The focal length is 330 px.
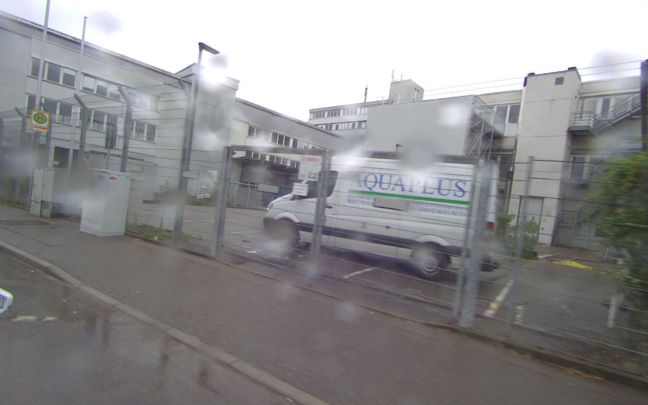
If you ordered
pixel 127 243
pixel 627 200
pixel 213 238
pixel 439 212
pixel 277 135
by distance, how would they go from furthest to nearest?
pixel 277 135, pixel 127 243, pixel 439 212, pixel 213 238, pixel 627 200

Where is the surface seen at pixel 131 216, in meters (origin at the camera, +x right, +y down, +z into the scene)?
(-5.41, 0.12, 9.29)

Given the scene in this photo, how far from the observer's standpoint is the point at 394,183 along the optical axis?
24.6 ft

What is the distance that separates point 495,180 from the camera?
13.3 ft

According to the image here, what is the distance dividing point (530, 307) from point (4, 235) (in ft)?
35.3

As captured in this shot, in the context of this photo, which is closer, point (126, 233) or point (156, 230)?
point (126, 233)

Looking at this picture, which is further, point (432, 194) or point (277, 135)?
point (277, 135)

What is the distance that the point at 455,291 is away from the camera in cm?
668

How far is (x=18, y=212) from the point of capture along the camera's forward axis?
1132 cm

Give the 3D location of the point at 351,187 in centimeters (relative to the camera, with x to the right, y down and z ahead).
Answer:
(63, -54, 790)

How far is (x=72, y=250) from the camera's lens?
6.42m

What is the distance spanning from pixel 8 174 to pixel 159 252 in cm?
1144

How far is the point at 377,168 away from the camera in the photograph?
7698 millimetres

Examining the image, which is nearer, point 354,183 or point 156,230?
point 354,183

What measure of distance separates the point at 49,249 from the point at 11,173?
397 inches

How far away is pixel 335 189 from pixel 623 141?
17.3 feet

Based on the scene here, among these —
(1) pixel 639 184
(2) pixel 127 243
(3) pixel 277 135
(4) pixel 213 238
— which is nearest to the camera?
(1) pixel 639 184

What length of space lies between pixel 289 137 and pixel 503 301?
153 ft

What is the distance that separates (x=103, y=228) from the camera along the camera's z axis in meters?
7.75

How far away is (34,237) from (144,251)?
2611 mm

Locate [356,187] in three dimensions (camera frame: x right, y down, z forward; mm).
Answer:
(729, -548, 7850)

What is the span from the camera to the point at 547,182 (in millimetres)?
23767

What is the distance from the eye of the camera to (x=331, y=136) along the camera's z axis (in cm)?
537
